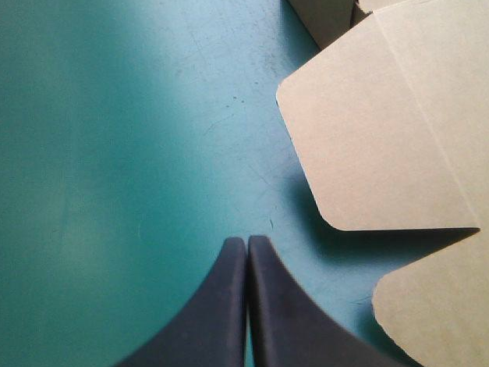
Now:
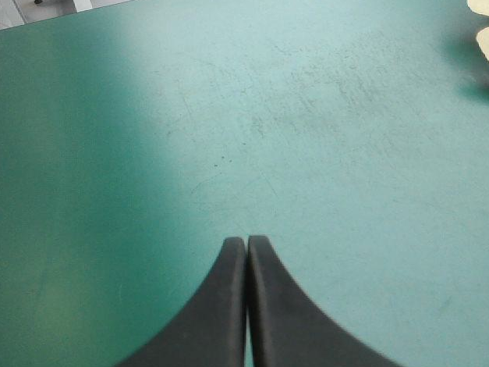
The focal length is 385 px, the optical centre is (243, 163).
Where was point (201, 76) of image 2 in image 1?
[210, 7]
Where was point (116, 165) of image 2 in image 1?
[127, 107]
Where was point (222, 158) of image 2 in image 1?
[234, 98]
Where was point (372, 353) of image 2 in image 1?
on the gripper
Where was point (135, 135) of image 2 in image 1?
[143, 74]
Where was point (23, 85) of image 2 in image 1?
[25, 21]
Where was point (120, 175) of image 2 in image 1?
[131, 117]
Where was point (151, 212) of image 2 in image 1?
[164, 154]
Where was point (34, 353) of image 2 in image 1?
[62, 288]
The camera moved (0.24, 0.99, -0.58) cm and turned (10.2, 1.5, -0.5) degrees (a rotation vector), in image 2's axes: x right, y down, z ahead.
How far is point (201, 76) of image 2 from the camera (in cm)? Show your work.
Match in image 1: (210, 7)
Lens distortion: small
Without the rotation = (210, 7) rotated by (-10.2, -1.5, 0.5) degrees = (203, 82)
Disparity in y = 82 - 76 = 6 px, too small to triangulate
Estimated depth ≈ 51.4 cm
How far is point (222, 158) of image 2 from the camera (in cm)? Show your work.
Match in image 1: (234, 98)
Lens distortion: small
Without the rotation = (234, 98) rotated by (-10.2, -1.5, 0.5) degrees = (224, 167)
Disparity in y = 167 - 158 = 9 px, too small to triangulate
Estimated depth ≈ 41.2 cm
